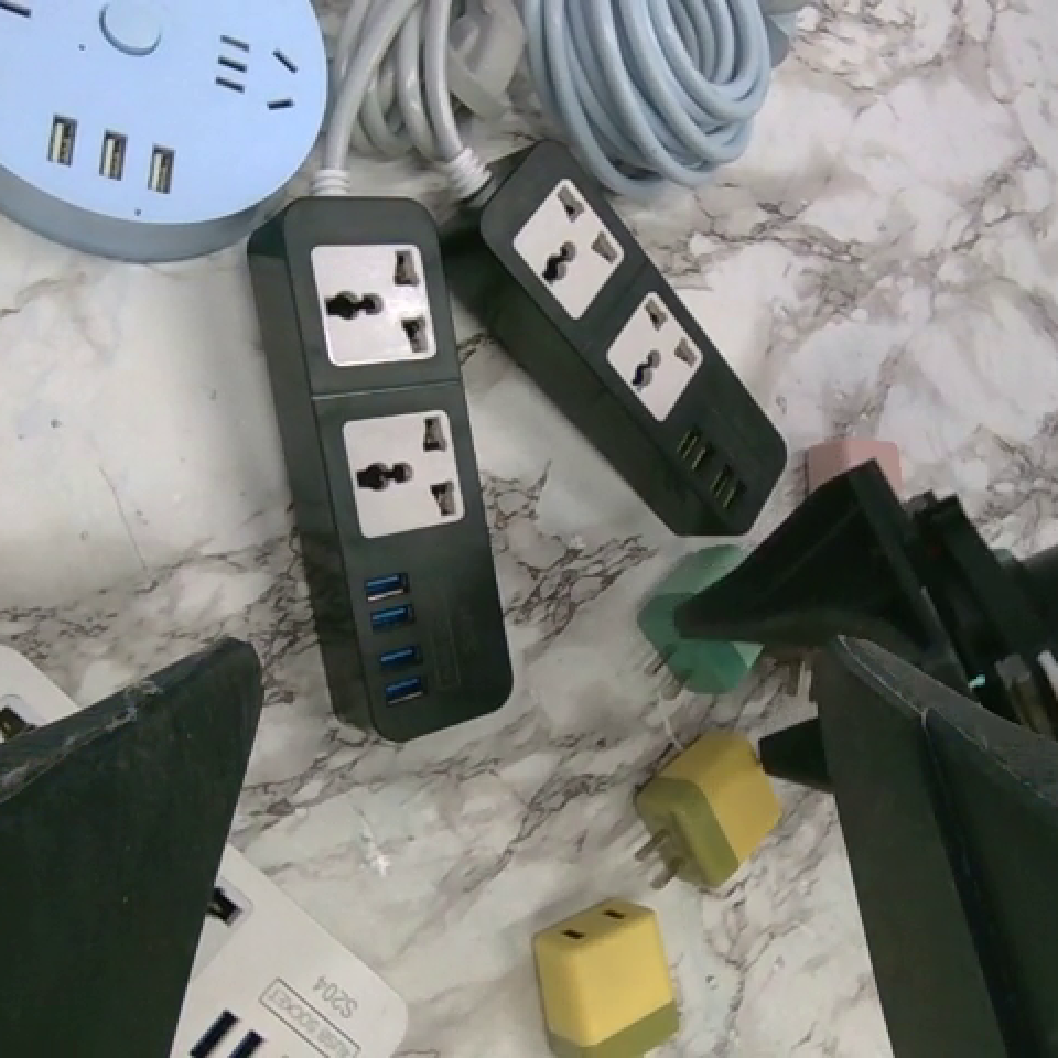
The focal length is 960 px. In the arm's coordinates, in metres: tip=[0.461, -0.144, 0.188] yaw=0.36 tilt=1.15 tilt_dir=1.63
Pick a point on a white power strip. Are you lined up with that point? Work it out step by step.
White power strip: at (285, 997)
Where the gripper would land, going straight down: (244, 690)
Gap right in the picture ≈ 0.009 m
Gap up in the picture ≈ -0.082 m
Picture right, in the arm's axes = (cos(yaw), sin(yaw)) = (cos(0.36), sin(0.36)) = (0.936, 0.352)
Picture up, in the arm's axes = (-sin(yaw), cos(yaw)) = (-0.352, 0.936)
Move = gap right × picture right + gap up × picture up = 0.009 × (0.936, 0.352) + (-0.082) × (-0.352, 0.936) = (0.037, -0.074) m
New position = tip + move = (0.461, -0.144) + (0.037, -0.074) = (0.498, -0.218) m
Distance to move = √(0.037² + (-0.074)²) = 0.083 m
Lined up (within 0.02 m)? 0.083 ≥ 0.02, so no
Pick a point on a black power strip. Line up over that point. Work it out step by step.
Black power strip: at (342, 254)
Where the gripper would land, going straight down: (244, 690)
Gap right in the picture ≈ 0.006 m
Gap up in the picture ≈ 0.122 m
Picture right, in the arm's axes = (cos(yaw), sin(yaw)) = (cos(0.36), sin(0.36)) = (0.936, 0.352)
Picture up, in the arm's axes = (-sin(yaw), cos(yaw)) = (-0.352, 0.936)
Move = gap right × picture right + gap up × picture up = 0.006 × (0.936, 0.352) + 0.122 × (-0.352, 0.936) = (-0.037, 0.116) m
New position = tip + move = (0.461, -0.144) + (-0.037, 0.116) = (0.424, -0.028) m
Distance to move = √((-0.037)² + 0.116²) = 0.122 m
Lined up to begin with (within 0.02 m)? 0.122 ≥ 0.02, so no
